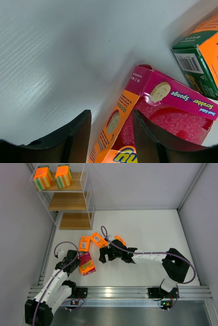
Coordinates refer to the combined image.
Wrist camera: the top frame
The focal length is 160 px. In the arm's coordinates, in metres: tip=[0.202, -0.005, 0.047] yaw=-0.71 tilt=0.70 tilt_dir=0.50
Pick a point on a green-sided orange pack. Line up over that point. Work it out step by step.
Green-sided orange pack: pixel (216, 49)
Where the gripper would land: (102, 103)
Offset right in the picture ≈ 0.102 m
Offset up in the picture ≈ 0.060 m
Picture right, in the arm's axes = (cos(yaw), sin(yaw)) = (cos(-0.71), sin(-0.71)) = (0.758, -0.652)
Picture up, in the arm's axes = (-sin(yaw), cos(yaw)) = (0.652, 0.758)
Move = offset right × picture right + offset up × picture up = 0.102 × (0.758, -0.652) + 0.060 × (0.652, 0.758) = (0.116, -0.021) m
New position = tip + move = (0.202, -0.005) + (0.116, -0.021) = (0.318, -0.026) m
Distance to move = √(0.116² + (-0.021)²) = 0.118 m
Already lined up (within 0.02 m)? 0.118 ≥ 0.02, so no
